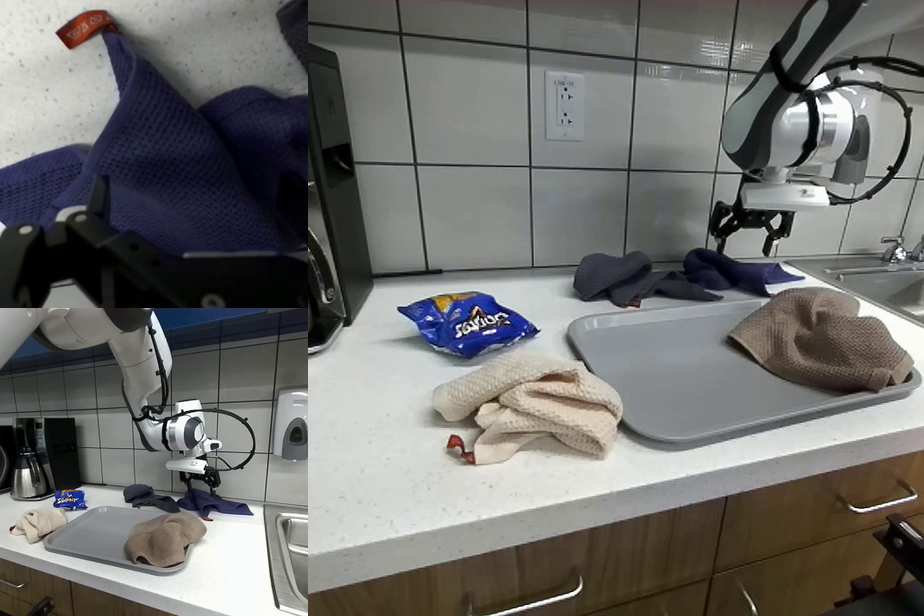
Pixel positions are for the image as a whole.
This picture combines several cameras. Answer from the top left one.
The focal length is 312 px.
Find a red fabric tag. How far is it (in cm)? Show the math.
Pixel: (86, 28)
Edges: (58, 37), (112, 18)
Size in the image = √((112 − 58)² + (37 − 18)²) = 57 px
Actual size ≈ 3.3 cm
Distance = focal length × actual size / size in the image = 312 × 3.3 / 57 = 18.1 cm
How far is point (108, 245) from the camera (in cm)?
9.3
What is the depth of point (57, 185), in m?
0.25
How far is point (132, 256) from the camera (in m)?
0.09
